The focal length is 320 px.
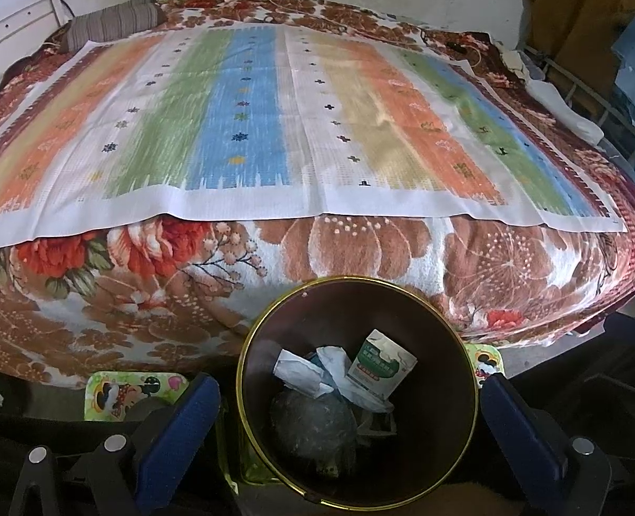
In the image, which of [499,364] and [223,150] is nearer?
[223,150]

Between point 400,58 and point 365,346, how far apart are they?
0.885m

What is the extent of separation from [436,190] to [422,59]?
2.679 feet

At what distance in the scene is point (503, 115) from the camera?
71.8cm

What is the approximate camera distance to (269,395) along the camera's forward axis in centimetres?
41.0

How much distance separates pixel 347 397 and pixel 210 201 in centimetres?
32.2

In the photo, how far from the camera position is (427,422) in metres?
0.358

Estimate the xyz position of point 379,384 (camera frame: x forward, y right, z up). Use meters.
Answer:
(0.415, 0.084, -0.173)

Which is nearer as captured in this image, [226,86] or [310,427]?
[310,427]

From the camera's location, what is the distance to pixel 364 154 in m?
0.417

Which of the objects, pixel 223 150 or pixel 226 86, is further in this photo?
pixel 226 86

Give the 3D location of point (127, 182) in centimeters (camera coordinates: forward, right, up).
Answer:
(32.3, -22.2, 9.2)

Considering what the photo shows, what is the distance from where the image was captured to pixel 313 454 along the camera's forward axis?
0.379m

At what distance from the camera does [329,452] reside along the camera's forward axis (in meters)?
0.385

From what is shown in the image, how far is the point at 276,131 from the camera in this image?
0.429 metres

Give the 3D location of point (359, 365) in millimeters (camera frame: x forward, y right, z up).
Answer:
(427, 57, -148)

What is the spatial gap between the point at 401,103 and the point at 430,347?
0.475 metres

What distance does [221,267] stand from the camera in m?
0.325

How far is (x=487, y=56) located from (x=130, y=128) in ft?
4.366

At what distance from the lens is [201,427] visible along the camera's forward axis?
91 mm

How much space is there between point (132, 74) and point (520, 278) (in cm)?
84.5

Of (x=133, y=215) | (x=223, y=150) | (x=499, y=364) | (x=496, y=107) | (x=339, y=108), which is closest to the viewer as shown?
(x=133, y=215)

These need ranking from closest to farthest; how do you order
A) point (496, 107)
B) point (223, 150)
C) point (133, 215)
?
point (133, 215)
point (223, 150)
point (496, 107)
